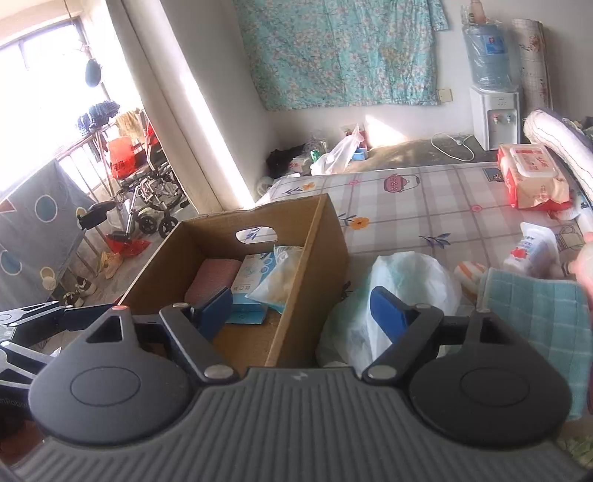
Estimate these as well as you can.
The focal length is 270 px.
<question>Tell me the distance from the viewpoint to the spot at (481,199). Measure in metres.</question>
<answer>0.427m.</answer>
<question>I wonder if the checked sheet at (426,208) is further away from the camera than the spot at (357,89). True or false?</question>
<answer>False.</answer>
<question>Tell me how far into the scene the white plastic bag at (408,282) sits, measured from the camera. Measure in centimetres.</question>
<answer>23.5cm.</answer>
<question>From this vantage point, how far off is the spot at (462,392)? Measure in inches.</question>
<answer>1.7in.</answer>
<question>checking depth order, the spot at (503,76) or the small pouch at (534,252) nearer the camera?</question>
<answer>The small pouch at (534,252).</answer>
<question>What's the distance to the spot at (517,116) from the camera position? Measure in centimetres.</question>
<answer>113.8cm.</answer>
